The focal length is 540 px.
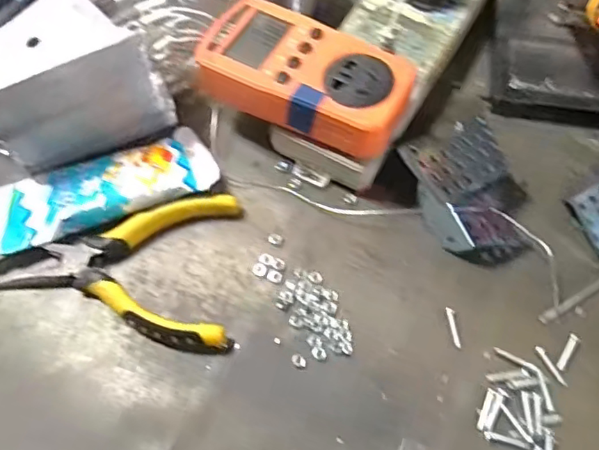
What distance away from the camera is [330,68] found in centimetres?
32.2

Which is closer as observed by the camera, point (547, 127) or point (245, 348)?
point (245, 348)

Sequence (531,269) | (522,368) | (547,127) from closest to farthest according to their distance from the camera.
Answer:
(522,368) → (531,269) → (547,127)

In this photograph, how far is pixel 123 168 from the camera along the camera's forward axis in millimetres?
345

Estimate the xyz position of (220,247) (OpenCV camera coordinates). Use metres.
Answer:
(-0.050, 0.014, 0.343)

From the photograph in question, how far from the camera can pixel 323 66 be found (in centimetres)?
32.3

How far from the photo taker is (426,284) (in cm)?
32.8

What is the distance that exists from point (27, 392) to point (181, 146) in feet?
0.57

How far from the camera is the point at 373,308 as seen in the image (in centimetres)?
32.1

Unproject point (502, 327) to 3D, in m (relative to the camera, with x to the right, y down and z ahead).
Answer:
(0.119, 0.060, 0.317)

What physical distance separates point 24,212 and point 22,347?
3.32 inches

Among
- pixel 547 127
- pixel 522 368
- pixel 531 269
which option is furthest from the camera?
pixel 547 127

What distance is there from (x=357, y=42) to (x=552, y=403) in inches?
9.28

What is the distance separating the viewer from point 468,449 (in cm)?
28.6

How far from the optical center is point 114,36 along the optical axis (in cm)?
31.1

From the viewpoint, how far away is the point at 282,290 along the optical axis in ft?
1.07

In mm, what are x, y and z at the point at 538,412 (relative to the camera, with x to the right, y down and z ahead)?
(128, 100, 291)

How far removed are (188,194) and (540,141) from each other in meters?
0.24

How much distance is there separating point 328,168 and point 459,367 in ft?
0.47

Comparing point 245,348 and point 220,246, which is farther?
point 220,246

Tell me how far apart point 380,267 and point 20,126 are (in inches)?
9.21

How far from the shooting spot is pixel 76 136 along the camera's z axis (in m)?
0.35

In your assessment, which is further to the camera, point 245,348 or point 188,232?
point 188,232
